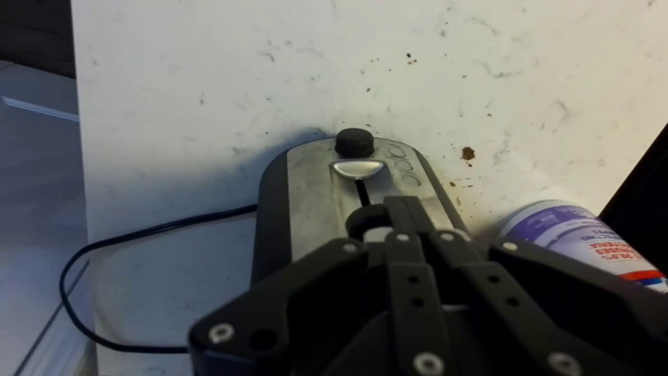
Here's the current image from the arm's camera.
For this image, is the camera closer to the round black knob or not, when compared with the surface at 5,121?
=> yes
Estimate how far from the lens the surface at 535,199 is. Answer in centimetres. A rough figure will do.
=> 38
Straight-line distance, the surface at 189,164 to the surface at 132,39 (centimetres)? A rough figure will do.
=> 10
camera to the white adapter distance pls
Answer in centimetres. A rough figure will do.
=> not visible
